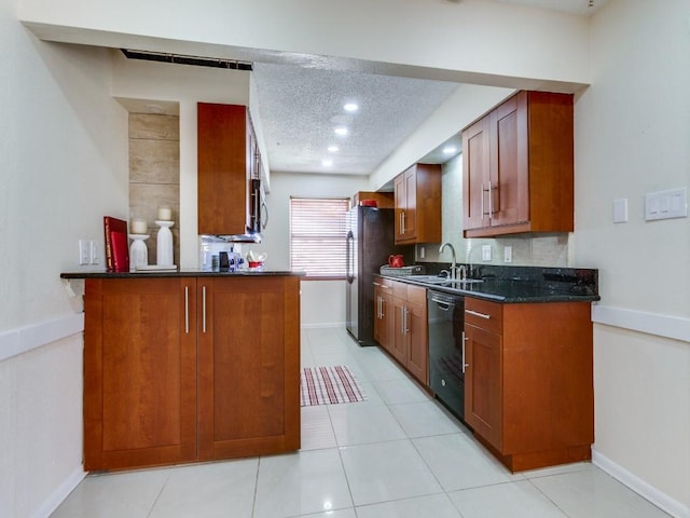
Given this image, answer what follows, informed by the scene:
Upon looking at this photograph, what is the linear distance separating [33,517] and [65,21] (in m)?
2.11

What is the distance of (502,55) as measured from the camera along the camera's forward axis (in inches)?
73.9

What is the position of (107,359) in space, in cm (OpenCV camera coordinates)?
(-127, 54, 185)

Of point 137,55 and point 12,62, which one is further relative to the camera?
point 137,55

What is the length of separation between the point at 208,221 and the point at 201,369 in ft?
3.30

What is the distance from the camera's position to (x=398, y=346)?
3.56 m

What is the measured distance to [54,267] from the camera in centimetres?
165

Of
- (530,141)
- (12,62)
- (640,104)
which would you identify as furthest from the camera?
(530,141)

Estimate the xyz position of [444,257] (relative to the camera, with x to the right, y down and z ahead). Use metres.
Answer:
(1.13, -0.02, 3.93)

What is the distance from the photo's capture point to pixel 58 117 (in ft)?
5.50

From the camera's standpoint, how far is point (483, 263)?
3172 millimetres

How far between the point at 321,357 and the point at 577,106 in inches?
130

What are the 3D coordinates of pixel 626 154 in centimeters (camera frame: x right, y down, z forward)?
(145, -54, 178)

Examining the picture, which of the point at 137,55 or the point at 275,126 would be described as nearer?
the point at 137,55

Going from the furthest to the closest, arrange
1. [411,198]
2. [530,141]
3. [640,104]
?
[411,198] > [530,141] > [640,104]

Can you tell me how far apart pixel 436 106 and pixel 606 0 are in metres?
1.46

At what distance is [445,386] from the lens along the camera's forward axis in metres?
2.53

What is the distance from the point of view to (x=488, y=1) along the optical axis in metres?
1.86

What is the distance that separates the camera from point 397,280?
3596 mm

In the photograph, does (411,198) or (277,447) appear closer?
(277,447)

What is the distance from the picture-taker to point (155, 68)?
2291 mm

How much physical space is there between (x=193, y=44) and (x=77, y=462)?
2.15m

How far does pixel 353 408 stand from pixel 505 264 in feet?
5.53
